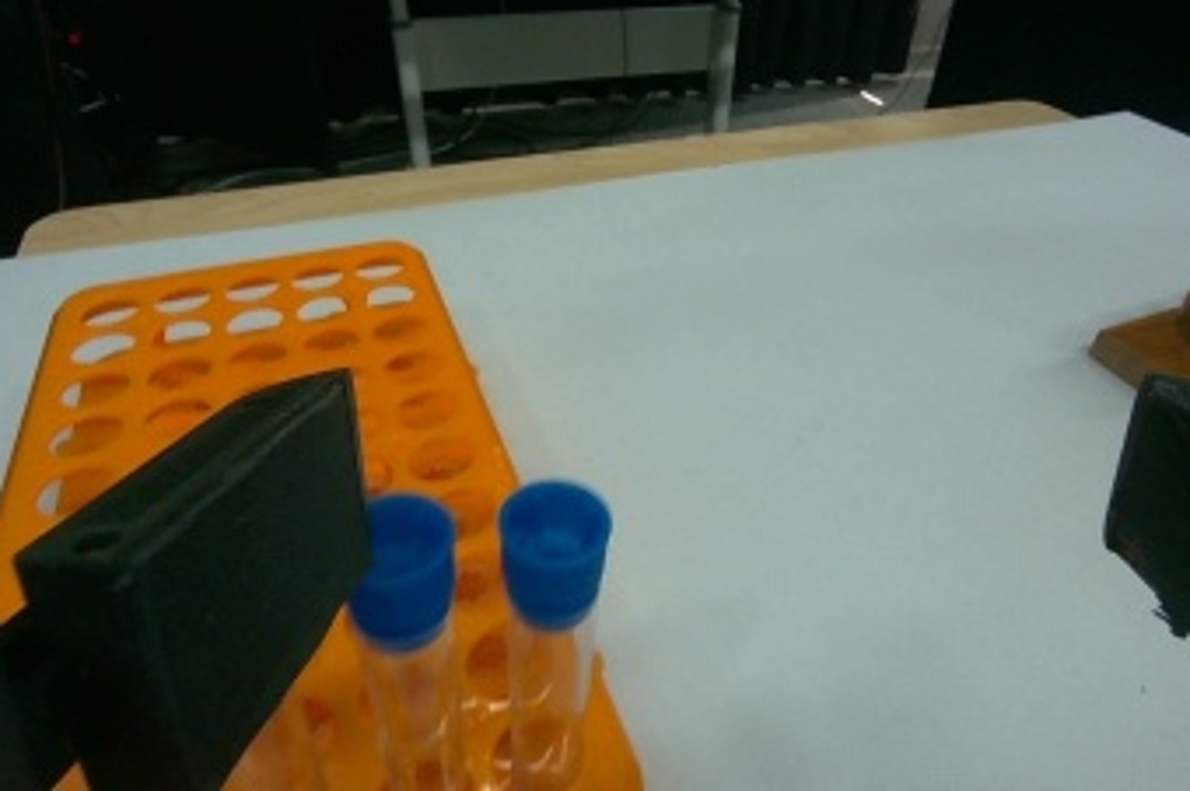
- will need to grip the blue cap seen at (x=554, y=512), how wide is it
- 1.4 centimetres
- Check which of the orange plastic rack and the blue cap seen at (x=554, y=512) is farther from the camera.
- the orange plastic rack
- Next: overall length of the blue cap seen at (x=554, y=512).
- 2.2 centimetres
